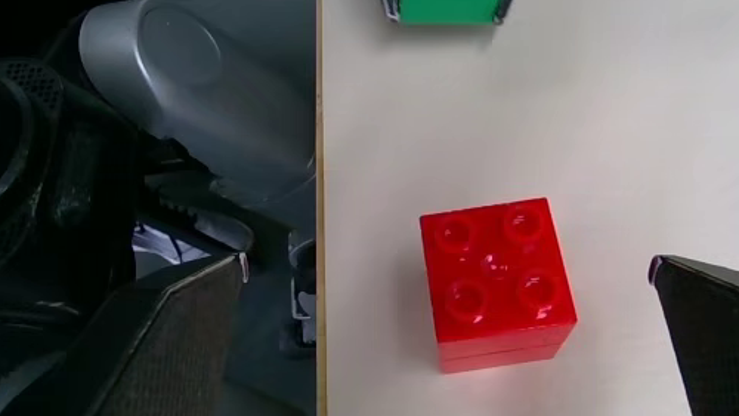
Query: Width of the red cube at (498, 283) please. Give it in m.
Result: 0.030 m
